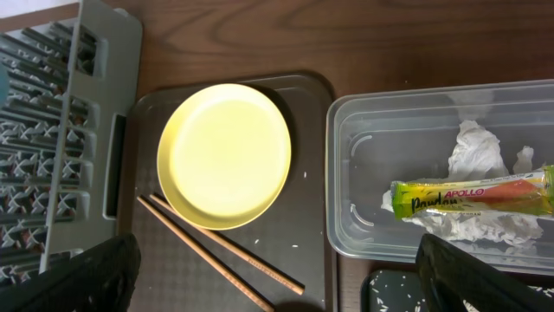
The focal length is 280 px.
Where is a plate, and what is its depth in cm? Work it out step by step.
Location: (223, 148)
Endpoints: (223, 84), (223, 229)
Apparent span = 229 - 84 = 145 px
Physical span ≈ 18.7 cm
Distance = focal length * physical span / apparent span = 280 * 18.7 / 145 = 36.1 cm
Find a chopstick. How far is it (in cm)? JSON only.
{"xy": [196, 247], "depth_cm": 36.3}
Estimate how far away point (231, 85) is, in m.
0.369
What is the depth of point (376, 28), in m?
0.346
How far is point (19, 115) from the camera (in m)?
0.471
